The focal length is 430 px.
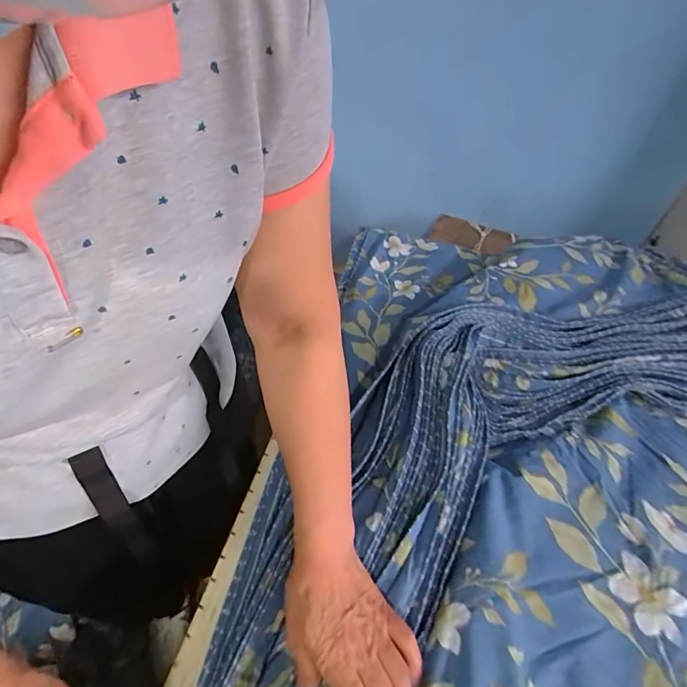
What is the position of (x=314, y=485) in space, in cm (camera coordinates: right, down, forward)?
(-2.6, 12.0, 37.6)

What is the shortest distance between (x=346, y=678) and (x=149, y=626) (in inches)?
32.69

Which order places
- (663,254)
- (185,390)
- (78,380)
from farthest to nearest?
(663,254) → (185,390) → (78,380)

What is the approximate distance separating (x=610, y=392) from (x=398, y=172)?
1179mm

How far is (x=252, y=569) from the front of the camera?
0.460 m

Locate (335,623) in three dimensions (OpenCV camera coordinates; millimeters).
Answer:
(-9, 230, 369)

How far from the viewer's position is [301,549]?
386mm

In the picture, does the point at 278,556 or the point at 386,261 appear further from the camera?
the point at 386,261

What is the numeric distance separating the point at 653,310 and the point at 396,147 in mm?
1045

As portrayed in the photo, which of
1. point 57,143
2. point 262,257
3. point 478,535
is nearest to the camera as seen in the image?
point 57,143

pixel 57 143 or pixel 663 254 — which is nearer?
pixel 57 143

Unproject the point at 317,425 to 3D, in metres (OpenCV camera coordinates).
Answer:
(-0.024, 0.070, 0.379)

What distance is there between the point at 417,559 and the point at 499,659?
0.094m

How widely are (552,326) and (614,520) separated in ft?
0.854

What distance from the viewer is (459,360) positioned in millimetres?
534

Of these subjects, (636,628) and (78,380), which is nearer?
(78,380)

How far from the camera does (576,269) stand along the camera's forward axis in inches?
30.05

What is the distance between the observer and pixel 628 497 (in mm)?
514

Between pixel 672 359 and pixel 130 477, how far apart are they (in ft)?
2.268

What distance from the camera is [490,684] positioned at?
1.232 ft

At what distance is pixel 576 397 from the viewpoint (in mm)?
586

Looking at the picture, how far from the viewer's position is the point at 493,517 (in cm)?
47.5

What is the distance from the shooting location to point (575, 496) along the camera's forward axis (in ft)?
1.684
